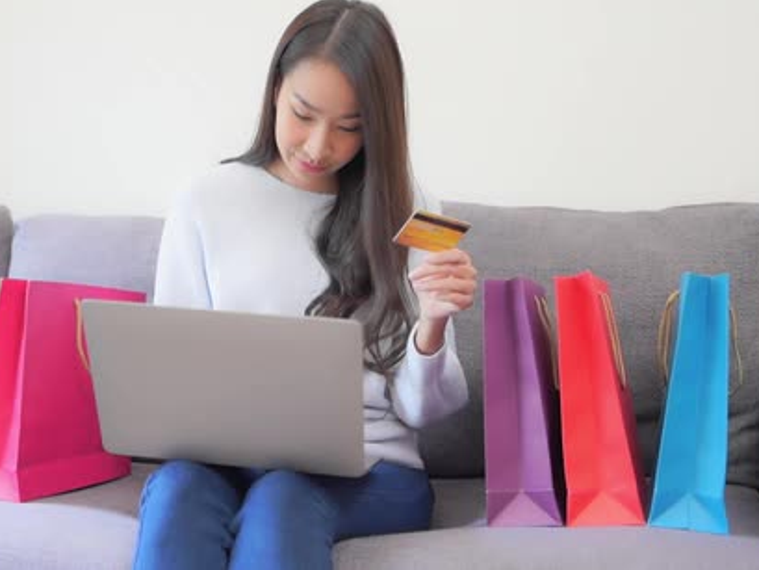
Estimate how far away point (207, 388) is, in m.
1.103
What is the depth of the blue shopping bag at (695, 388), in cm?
114.8
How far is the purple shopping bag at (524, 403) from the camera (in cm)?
118.8
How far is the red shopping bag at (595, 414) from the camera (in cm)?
117.5
